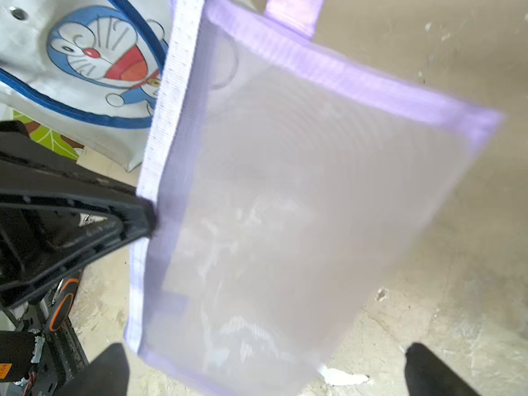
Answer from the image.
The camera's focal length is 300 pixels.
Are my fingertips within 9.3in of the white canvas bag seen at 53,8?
no
